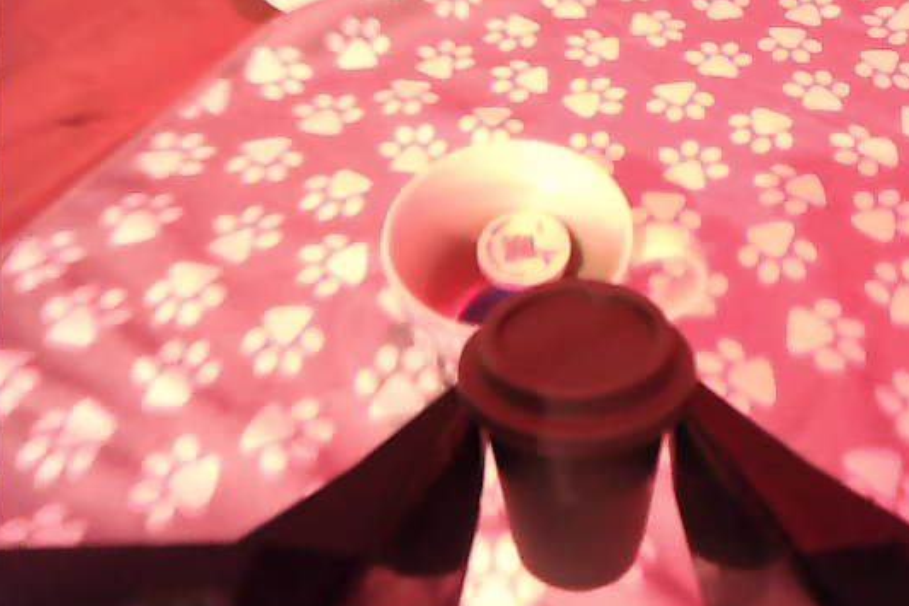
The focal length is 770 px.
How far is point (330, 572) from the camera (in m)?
0.065
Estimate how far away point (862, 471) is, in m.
0.274
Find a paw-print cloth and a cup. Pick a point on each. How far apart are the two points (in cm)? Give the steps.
Paw-print cloth: pixel (862, 134), depth ≈ 38.5 cm
Cup: pixel (577, 376), depth ≈ 10.1 cm
Difference in the image plane ≈ 16.7 cm
Depth difference = 38.5 - 10.1 = 28.4 cm
Distance = √(difference in the image plane² + depth difference²) = √(16.7² + 28.4²) = 32.9 cm
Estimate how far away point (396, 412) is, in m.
0.295
